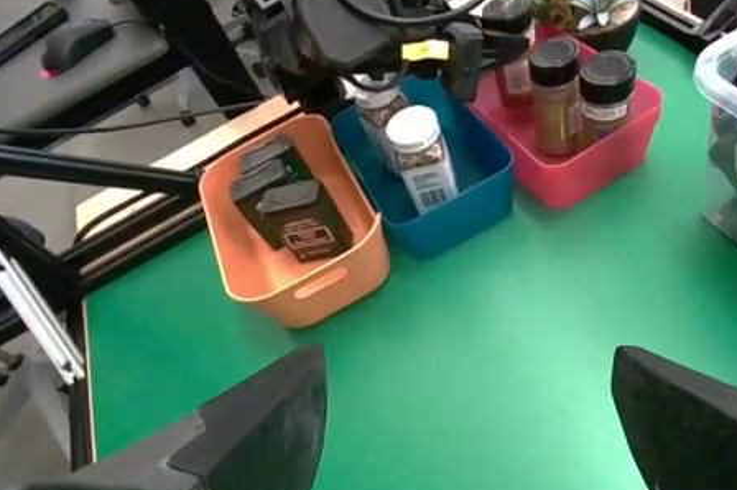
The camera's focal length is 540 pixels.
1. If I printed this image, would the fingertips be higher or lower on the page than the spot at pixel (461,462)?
higher
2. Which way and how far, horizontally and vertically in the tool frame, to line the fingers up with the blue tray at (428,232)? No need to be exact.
left by 6 mm; down by 77 mm
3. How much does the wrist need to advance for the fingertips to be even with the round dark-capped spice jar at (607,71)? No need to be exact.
367 mm
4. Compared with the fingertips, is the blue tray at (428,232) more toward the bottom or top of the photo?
top
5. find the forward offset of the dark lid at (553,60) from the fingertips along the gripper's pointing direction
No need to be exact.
396 mm
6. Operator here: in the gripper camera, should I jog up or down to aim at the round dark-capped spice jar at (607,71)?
up
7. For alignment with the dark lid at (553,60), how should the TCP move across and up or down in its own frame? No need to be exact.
right by 101 mm; up by 68 mm
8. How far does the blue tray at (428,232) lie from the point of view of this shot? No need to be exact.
479 mm
